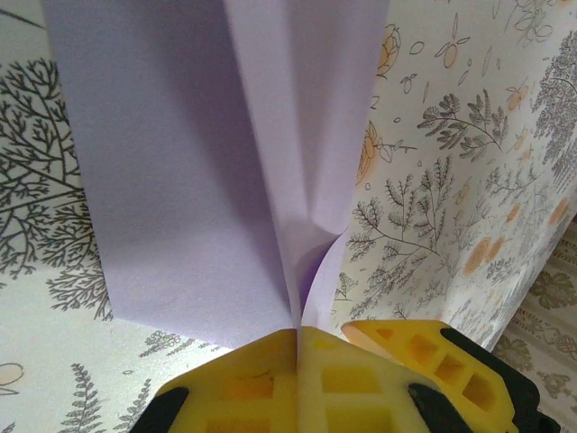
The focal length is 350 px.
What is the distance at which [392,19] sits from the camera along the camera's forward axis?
0.119 m

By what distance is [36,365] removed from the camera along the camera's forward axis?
9.4cm

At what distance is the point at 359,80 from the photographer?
12.1cm

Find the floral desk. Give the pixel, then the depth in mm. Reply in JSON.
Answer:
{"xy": [452, 180], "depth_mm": 205}

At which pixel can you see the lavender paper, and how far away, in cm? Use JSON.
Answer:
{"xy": [190, 180], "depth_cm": 9.6}

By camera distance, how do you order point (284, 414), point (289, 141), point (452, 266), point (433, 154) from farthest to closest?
point (452, 266), point (433, 154), point (289, 141), point (284, 414)

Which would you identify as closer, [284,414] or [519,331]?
[284,414]

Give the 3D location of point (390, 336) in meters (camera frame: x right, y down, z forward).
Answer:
(0.039, 0.047, 0.138)

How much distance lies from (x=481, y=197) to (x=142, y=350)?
233mm

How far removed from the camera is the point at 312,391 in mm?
62

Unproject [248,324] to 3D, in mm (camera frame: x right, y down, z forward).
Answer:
(-17, 42, 137)

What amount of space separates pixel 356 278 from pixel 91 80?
0.484 ft

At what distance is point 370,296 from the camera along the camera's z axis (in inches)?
8.06

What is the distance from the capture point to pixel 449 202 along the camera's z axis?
0.708 ft

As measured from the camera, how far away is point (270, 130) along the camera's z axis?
0.104 meters

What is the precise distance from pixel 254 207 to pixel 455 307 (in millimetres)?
292

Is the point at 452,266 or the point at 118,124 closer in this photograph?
the point at 118,124

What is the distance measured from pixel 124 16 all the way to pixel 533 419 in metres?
0.170

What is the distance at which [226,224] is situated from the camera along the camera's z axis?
0.110 metres
